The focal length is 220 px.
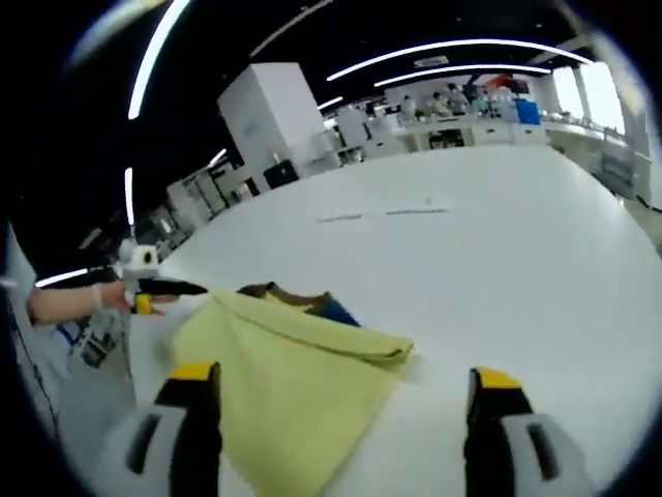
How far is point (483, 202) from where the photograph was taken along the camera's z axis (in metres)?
0.316

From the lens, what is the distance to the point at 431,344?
0.548 ft

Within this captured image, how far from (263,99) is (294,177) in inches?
48.75

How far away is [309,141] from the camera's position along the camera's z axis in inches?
108.00

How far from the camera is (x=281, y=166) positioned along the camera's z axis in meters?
2.498

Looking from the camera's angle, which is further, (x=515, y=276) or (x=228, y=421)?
(x=515, y=276)

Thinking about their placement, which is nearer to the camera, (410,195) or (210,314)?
(210,314)

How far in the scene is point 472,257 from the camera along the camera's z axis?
229 mm

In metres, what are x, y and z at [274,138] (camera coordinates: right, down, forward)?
(-0.898, -1.715, 2.462)

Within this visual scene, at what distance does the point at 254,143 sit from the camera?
2619mm

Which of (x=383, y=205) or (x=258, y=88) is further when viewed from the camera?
(x=258, y=88)

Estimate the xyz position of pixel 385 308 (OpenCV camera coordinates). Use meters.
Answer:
(0.046, 0.045, 0.222)

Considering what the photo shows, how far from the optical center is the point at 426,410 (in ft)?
0.404

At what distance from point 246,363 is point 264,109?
10.232 feet

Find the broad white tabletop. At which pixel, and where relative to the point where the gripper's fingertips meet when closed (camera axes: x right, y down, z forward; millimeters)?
[486,259], offset (161, -63, 88)

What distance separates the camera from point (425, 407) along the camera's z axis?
126 millimetres

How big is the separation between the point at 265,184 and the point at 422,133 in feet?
7.638

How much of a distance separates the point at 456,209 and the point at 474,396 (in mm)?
330
